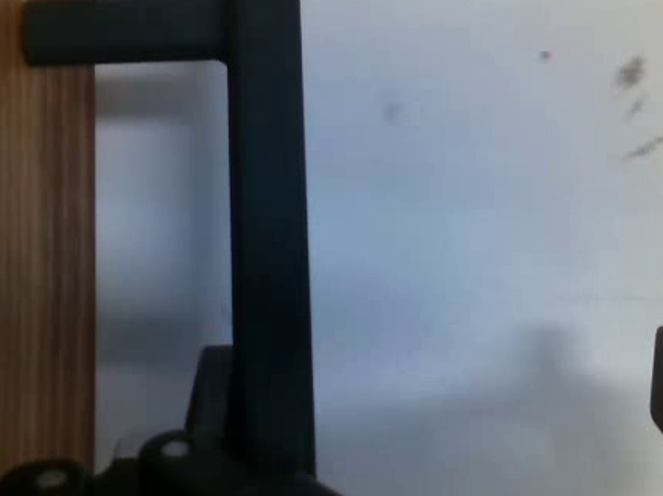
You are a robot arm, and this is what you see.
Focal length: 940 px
Operator: The spot at (391, 308) or the spot at (270, 487): which one is farther away from the camera?
Robot: The spot at (391, 308)
Operator: what is distance of the spot at (629, 31) to the camera
No need to be exact.
Robot: 25 centimetres
Operator: Can you tell how far the spot at (593, 433) is from the camera? No need to be exact.
Robot: 23 centimetres
Operator: Quick one: depth of the spot at (452, 293)? No need to be exact.
Robot: 24 centimetres
Operator: How far is the spot at (579, 109) from me, looking through this camera? No need to be exact.
Robot: 24 centimetres
Operator: Could you tell me how far apart the spot at (270, 487) and the spot at (452, 293) really are? No need to be exact.
Robot: 13 centimetres
Operator: How far does the spot at (98, 209) lie from the point of view of this shot? No need to be exact.
Robot: 24 centimetres
Operator: Give me the direct distance from the spot at (593, 433) to the spot at (98, 209). No need to be exact.
Robot: 13 centimetres
